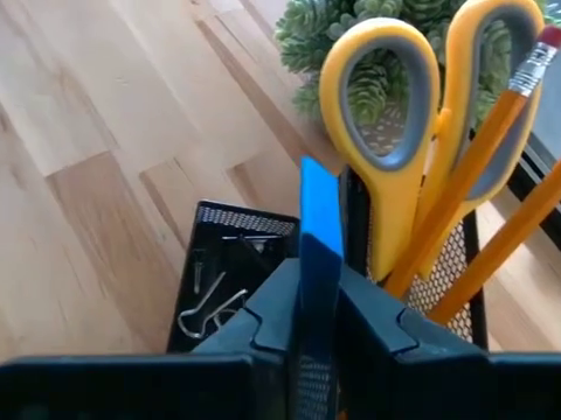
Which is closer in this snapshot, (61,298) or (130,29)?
(61,298)

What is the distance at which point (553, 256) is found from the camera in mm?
279

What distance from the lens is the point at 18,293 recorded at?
18.4 centimetres

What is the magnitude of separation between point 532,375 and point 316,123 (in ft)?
0.802

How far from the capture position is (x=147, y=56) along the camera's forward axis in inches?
9.94

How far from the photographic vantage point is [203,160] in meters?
0.235

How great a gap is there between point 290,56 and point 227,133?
0.072 m

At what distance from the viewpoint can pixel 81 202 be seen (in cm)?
20.8

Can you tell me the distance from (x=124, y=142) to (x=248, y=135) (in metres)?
0.076

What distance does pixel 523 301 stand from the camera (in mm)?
258

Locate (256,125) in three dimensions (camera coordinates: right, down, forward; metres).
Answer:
(-0.016, -0.057, 0.254)

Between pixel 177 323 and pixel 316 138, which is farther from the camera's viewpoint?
pixel 316 138

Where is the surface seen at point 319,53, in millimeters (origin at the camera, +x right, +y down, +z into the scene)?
(19, -77, 187)

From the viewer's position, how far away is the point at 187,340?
192 millimetres

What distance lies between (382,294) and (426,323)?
0.55 inches

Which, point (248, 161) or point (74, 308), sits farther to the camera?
point (248, 161)

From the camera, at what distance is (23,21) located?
0.239 metres

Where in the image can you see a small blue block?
(317, 228)
